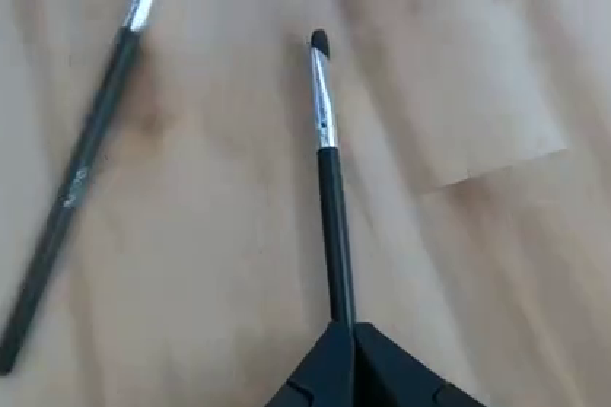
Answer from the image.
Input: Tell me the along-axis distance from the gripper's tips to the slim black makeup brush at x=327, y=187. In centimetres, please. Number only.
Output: 2.0
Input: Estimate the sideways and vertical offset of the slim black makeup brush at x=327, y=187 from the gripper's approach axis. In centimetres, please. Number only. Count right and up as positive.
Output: (-0.7, 3.1)
